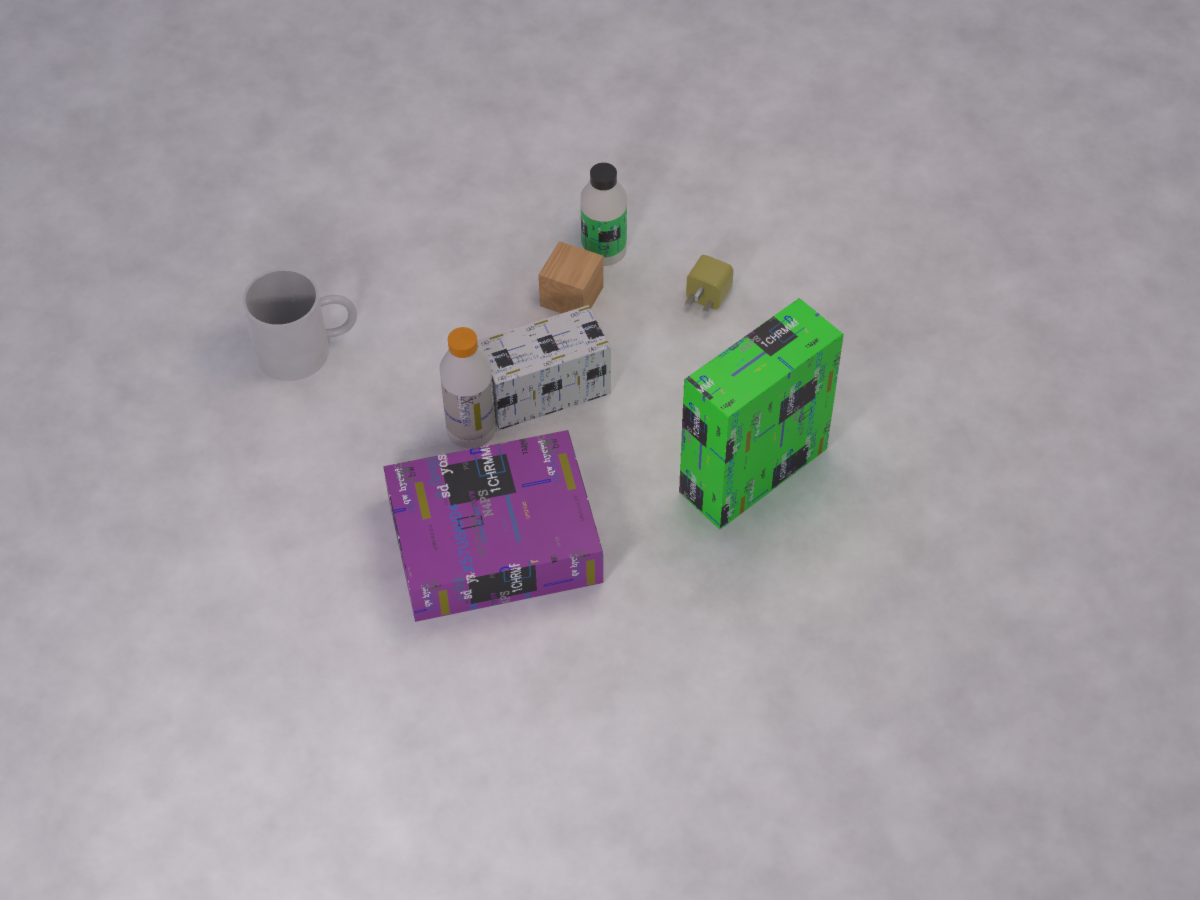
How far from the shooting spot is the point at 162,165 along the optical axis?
237.8 cm

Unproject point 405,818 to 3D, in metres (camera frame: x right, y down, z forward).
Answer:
(-0.183, 0.347, 1.882)

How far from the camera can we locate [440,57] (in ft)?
8.146

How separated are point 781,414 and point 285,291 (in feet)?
1.888

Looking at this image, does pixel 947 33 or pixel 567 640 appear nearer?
pixel 567 640

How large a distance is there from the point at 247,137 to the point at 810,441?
0.806m

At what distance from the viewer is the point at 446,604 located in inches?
78.51

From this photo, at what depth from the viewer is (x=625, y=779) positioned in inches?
74.96

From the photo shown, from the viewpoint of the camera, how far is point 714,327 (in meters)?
2.227

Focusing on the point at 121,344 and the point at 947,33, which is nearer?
the point at 121,344

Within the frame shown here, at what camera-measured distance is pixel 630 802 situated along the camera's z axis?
1.890m

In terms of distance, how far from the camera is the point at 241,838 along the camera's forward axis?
187.1cm

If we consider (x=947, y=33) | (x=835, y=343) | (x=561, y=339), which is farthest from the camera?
(x=947, y=33)

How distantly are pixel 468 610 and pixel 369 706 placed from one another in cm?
14.2

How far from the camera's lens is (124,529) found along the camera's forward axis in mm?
2075

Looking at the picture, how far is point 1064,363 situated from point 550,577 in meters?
0.632

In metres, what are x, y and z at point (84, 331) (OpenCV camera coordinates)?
(-0.575, -0.132, 2.230)

